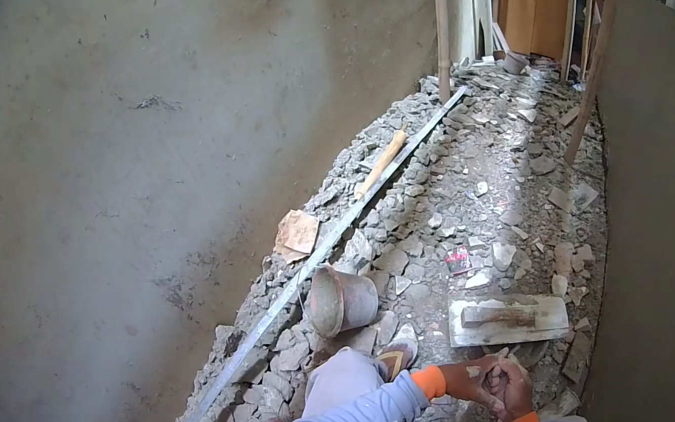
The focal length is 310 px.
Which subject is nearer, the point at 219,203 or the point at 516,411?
the point at 516,411

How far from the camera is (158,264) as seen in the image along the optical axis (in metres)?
0.80

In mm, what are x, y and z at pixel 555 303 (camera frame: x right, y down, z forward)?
(684, 293, 783)

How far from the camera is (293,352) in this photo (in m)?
0.99

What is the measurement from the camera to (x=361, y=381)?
0.46 m

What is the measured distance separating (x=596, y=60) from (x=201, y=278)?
75.48 inches

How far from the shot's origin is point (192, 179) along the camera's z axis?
33.13 inches

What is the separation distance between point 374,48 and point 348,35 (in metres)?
0.21

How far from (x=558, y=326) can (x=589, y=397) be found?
0.971 ft

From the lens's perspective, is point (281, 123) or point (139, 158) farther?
point (281, 123)

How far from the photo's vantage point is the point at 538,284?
3.226ft

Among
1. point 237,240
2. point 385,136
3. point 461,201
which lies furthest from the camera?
point 385,136

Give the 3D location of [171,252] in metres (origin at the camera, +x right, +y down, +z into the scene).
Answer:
(-0.502, 0.111, 0.828)

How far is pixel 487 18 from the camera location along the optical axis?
238.8 centimetres

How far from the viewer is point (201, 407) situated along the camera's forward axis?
2.753 feet

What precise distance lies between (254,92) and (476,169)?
41.17 inches

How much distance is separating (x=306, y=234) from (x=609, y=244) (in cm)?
131.7

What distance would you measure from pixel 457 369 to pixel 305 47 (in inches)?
43.30

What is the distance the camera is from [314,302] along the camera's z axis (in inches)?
41.03

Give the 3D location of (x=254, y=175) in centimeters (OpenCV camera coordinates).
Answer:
(-28.9, -12.3, 104.1)

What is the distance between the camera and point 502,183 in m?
1.30

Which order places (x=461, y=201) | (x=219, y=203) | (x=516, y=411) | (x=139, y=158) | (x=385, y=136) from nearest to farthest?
(x=516, y=411)
(x=139, y=158)
(x=219, y=203)
(x=461, y=201)
(x=385, y=136)

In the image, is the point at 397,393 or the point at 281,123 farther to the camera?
the point at 281,123
